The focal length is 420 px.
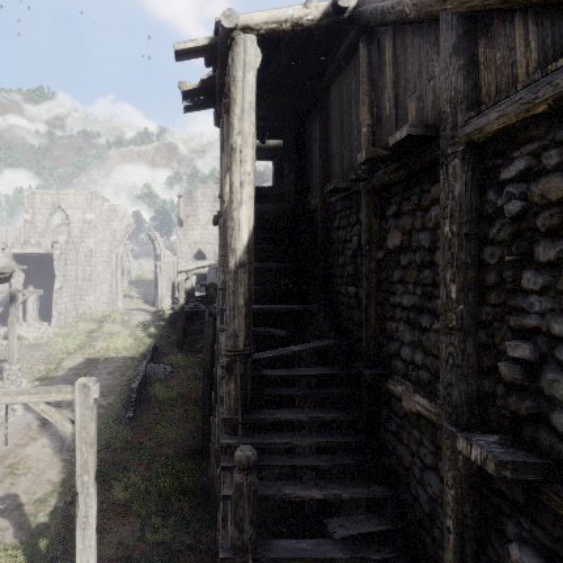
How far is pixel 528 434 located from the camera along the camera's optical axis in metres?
3.65

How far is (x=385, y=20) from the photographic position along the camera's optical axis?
19.2 ft

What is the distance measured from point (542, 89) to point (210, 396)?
12.6m

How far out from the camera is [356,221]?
7.43m

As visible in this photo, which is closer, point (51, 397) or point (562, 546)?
point (562, 546)

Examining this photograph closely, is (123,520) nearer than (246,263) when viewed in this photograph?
No

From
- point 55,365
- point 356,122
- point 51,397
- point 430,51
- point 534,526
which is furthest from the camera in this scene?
point 55,365

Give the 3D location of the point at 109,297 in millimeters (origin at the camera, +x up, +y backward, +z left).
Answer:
(-1375, -35232, 15164)

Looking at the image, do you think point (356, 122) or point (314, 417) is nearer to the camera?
point (314, 417)

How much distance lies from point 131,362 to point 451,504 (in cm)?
2111

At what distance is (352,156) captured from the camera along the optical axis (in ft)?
24.9

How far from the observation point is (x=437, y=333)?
4850 mm

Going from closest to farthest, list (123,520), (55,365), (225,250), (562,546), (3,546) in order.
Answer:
(562,546) → (225,250) → (3,546) → (123,520) → (55,365)

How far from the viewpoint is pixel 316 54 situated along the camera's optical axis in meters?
8.04

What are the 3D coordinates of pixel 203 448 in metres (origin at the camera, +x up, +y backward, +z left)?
(-5.36, -13.87, 2.61)

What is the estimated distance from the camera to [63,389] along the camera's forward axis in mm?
6433

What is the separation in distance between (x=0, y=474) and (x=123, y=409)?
5.43m

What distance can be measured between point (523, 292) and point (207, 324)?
445 inches

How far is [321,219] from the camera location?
30.1ft

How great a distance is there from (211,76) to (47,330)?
25.4 m

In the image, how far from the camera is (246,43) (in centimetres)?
645

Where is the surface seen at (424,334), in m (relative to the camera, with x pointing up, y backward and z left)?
(-0.59, -5.21, -1.62)

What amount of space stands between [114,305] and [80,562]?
30.9 meters
